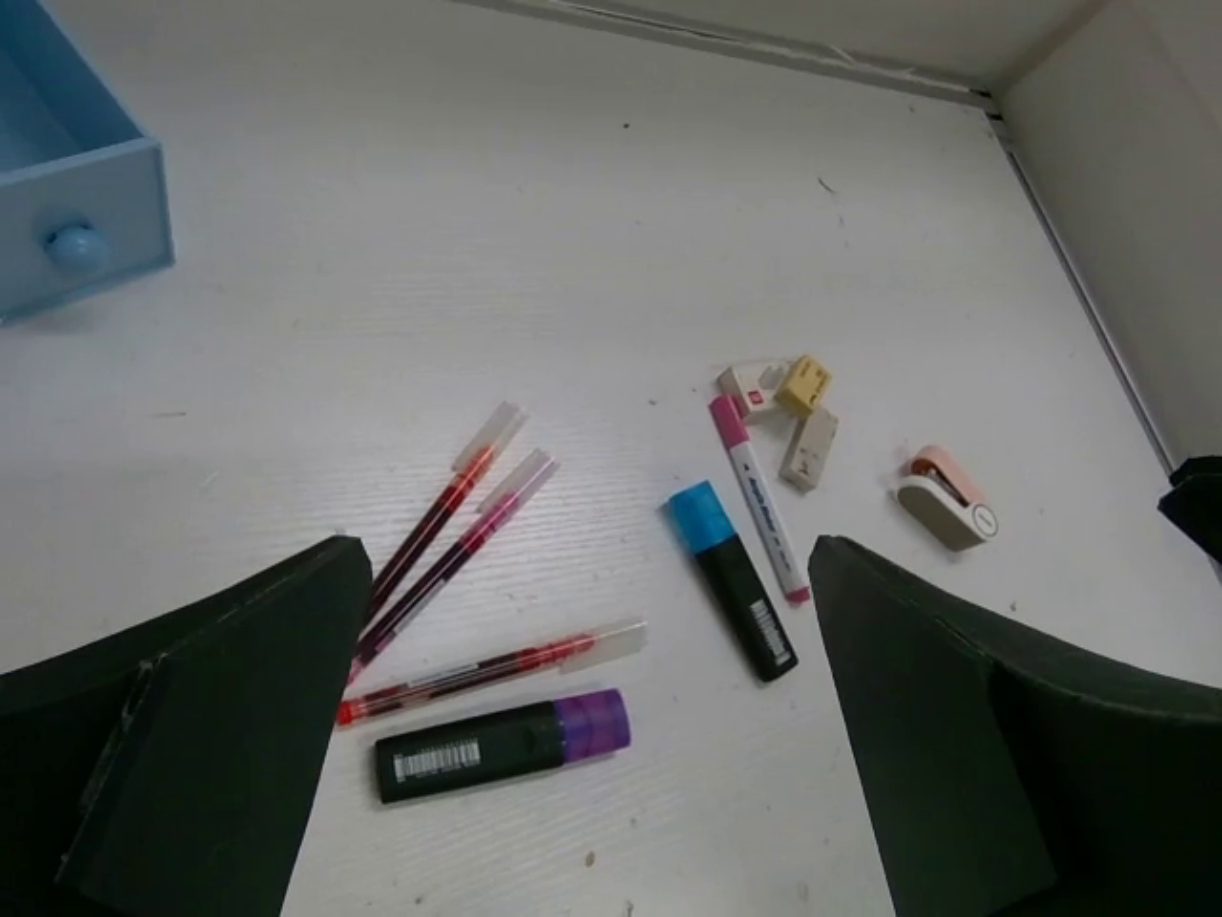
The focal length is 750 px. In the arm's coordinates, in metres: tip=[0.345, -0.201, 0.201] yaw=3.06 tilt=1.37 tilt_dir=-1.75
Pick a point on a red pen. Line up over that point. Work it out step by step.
Red pen: at (499, 507)
Going straight down, the gripper lands at: (413, 696)
Error right in the image ≈ 0.030 m
Error up in the image ≈ 0.088 m
Image right, in the arm's axes = (cos(yaw), sin(yaw)) = (cos(3.06), sin(3.06)) = (-0.997, 0.082)
Image up, in the arm's axes = (-sin(yaw), cos(yaw)) = (-0.082, -0.997)
Move = error right * image right + error up * image up = 0.030 * (-0.997, 0.082) + 0.088 * (-0.082, -0.997) = (-0.037, -0.085) m
Goal = tip + move = (0.345, -0.201) + (-0.037, -0.085) = (0.308, -0.286) m
Distance to move = sqrt((-0.037)^2 + (-0.085)^2) = 0.093 m
Lined up before moving (within 0.02 m)? 0.093 >= 0.02, so no
